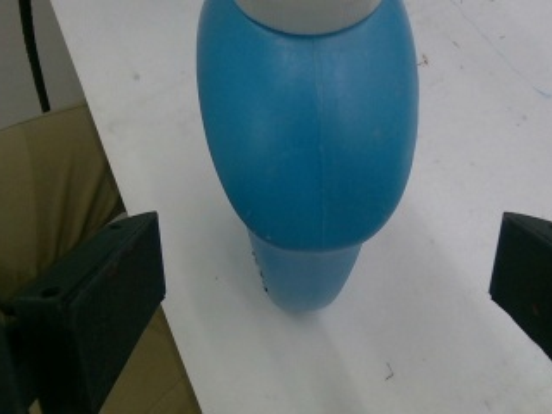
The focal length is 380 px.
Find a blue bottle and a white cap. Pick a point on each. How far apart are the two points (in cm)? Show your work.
Blue bottle: pixel (311, 97), depth ~ 7.3 cm
White cap: pixel (297, 19), depth ~ 6.8 cm
Offset in the image plane ~ 1.3 cm
Depth offset = 7.3 - 6.8 = 0.5 cm
Distance = sqrt(offset in the image plane**2 + depth offset**2) = sqrt(1.3**2 + 0.5**2) = 1.4 cm
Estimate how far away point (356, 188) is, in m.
0.081
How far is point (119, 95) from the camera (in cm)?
28.4
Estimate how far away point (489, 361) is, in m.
0.211
